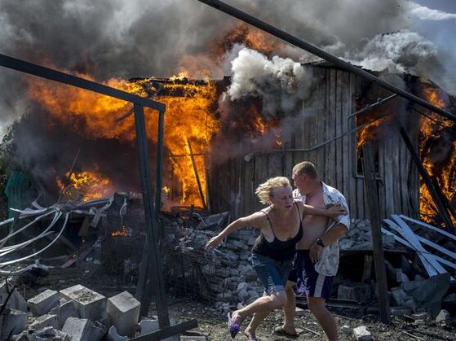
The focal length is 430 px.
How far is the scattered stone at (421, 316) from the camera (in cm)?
646.5
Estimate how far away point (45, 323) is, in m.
4.521
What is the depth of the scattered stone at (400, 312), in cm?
675.0
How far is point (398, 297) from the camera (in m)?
7.172
